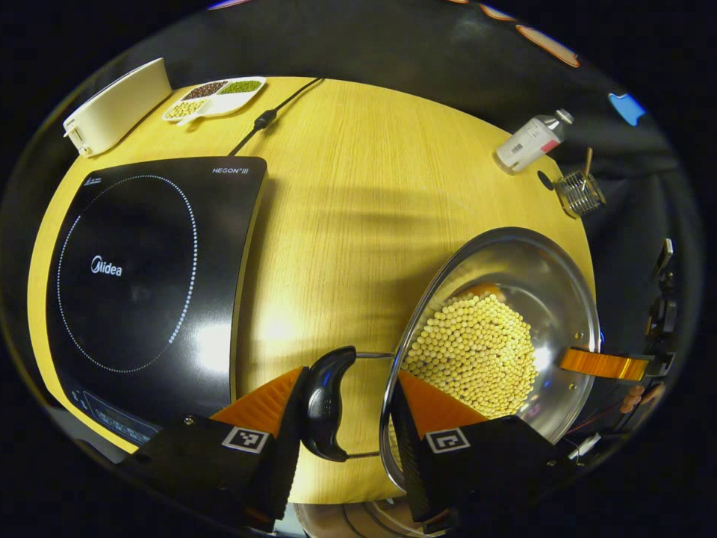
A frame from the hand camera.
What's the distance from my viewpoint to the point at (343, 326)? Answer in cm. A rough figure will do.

20

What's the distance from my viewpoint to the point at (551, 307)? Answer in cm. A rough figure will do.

19

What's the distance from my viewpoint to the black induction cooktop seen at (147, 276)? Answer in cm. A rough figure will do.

13

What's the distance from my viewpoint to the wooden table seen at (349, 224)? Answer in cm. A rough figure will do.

23

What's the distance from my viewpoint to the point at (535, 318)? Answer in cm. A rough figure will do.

20

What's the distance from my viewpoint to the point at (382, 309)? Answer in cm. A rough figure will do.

21

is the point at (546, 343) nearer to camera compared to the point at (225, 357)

no

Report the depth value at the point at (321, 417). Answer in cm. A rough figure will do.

9

